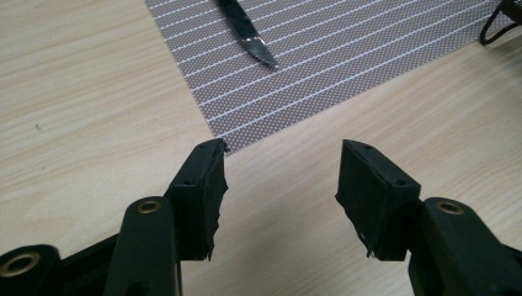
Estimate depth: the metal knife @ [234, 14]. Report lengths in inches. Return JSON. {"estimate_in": 7.6}
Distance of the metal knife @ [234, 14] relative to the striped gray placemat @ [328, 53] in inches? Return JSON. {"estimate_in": 2.9}
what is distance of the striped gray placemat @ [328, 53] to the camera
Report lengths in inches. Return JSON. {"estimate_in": 7.0}
